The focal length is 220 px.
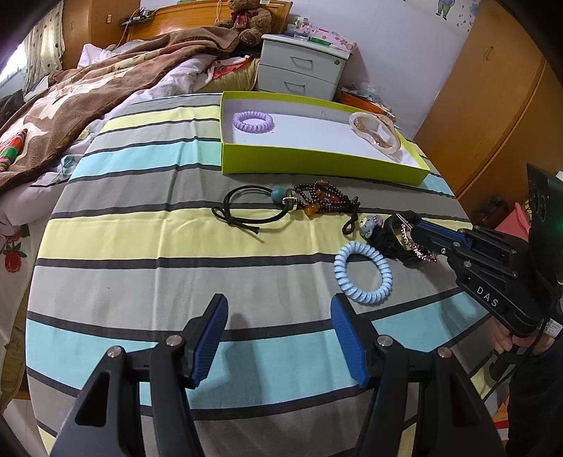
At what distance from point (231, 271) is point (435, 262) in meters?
0.21

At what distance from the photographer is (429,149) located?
0.90m

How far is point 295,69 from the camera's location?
2.470 feet

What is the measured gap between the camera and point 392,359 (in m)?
0.06

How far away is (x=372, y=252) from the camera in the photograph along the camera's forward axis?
172 millimetres

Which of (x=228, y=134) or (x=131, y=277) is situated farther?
(x=228, y=134)

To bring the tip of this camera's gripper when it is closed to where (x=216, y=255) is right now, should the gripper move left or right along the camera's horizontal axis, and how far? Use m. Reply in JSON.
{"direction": "left", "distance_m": 0.044}

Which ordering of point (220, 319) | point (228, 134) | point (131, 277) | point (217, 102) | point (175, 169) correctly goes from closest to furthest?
1. point (220, 319)
2. point (131, 277)
3. point (175, 169)
4. point (228, 134)
5. point (217, 102)

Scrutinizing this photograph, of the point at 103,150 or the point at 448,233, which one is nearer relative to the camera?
the point at 448,233

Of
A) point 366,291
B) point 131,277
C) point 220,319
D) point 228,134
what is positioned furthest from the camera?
point 228,134

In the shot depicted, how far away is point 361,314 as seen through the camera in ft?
0.48

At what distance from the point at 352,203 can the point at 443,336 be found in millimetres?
161

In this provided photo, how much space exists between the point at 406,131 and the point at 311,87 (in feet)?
2.69

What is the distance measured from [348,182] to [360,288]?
122 millimetres

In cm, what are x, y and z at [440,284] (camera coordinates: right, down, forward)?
(17.1, 4.5, 17.9)

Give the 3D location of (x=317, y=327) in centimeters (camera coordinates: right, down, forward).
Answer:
(2.6, 5.8, 13.7)

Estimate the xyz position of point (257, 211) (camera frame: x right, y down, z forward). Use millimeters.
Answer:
(-17, -26, 178)

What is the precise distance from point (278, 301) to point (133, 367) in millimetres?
101

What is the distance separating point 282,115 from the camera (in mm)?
279

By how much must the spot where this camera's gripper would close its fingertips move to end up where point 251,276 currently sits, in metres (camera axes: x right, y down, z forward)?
(-0.019, -0.011, 0.018)

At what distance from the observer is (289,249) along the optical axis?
166 mm

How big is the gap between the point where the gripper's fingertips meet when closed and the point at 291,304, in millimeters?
17

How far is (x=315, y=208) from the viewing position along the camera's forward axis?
185mm

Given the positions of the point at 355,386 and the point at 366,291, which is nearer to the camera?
the point at 355,386

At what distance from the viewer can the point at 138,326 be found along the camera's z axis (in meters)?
0.11

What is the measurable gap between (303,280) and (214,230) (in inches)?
3.02

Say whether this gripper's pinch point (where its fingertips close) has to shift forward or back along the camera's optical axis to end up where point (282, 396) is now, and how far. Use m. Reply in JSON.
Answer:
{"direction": "back", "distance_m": 0.022}
